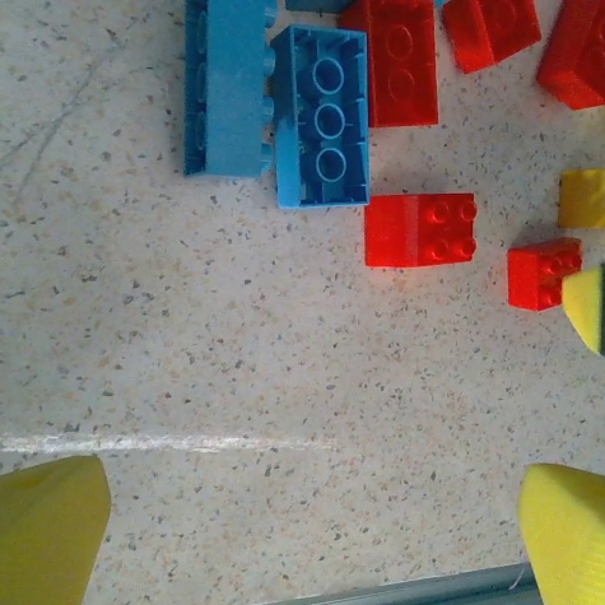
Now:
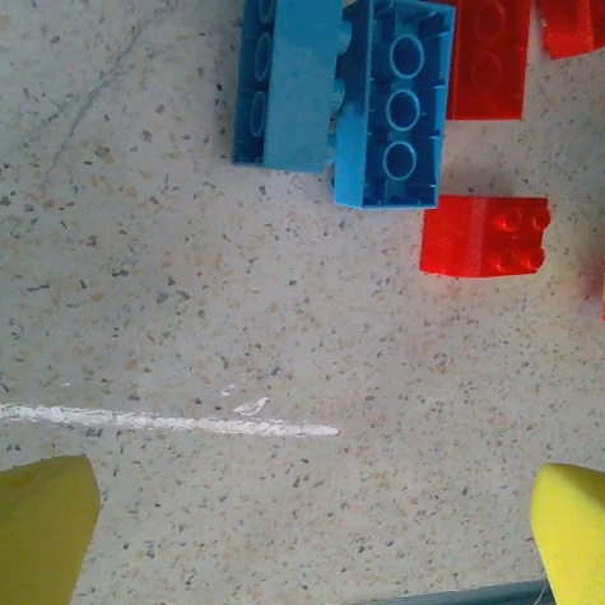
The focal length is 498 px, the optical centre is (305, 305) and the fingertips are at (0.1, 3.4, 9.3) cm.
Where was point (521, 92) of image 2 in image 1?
[435, 101]
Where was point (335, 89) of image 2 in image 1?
[265, 105]
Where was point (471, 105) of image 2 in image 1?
[391, 114]
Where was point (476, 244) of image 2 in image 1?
[412, 237]
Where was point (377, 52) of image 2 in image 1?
[302, 74]
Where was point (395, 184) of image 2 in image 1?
[331, 186]
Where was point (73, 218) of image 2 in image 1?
[44, 231]
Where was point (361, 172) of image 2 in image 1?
[296, 176]
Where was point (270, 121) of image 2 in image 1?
[209, 135]
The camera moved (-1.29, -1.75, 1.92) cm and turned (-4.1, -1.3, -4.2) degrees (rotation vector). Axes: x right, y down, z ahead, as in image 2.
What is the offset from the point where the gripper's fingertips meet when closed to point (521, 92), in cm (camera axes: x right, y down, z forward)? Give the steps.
Same point in image 1: (435, 101)
Lens distortion: small
With the camera's turn undone = (435, 101) rotated by (4.1, 1.3, 4.2) degrees = (468, 68)
Parallax in x = 468 - 521 = -53 px
Pixels from centre = 468 - 305 = 163 px
Depth = (focal length * move right - pixels from centre * move ahead) / parallax = (498 * (-1.29) - 163 * 1.92) / (-53) = (-642.42 - 312.96) / (-53) = -955.38 / (-53) = 18.0 cm
Right of the camera = (x - centre x) * depth / focal length = (521 - 305) * 18.0 / 498 = 7.8 cm
Down from the camera = (y - centre y) * depth / focal length = (92 - 305) * 18.0 / 498 = -7.7 cm
Offset = (right, down, depth) - fingertips = (7.8, -7.7, 18.0) - (0.1, 3.4, 9.3) = (7.7, -11.1, 8.7) cm
Between the fingers? no
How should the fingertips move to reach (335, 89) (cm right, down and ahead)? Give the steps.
Same point in image 1: (265, 105)
Lens distortion: small
With the camera's turn undone = (265, 105) rotated by (4.1, 1.3, 4.2) degrees = (292, 61)
Parallax in x = 292 - 335 = -43 px
Pixels from centre = 292 - 305 = -13 px
Depth = (focal length * move right - pixels from centre * move ahead) / parallax = (498 * (-1.29) - (-13) * 1.92) / (-43) = (-642.42 - (-24.96)) / (-43) = -617.46 / (-43) = 14.4 cm
Right of the camera = (x - centre x) * depth / focal length = (335 - 305) * 14.4 / 498 = 0.9 cm
Down from the camera = (y - centre y) * depth / focal length = (89 - 305) * 14.4 / 498 = -6.2 cm
Offset = (right, down, depth) - fingertips = (0.9, -6.2, 14.4) - (0.1, 3.4, 9.3) = (0.8, -9.6, 5.1) cm
Between the fingers? no
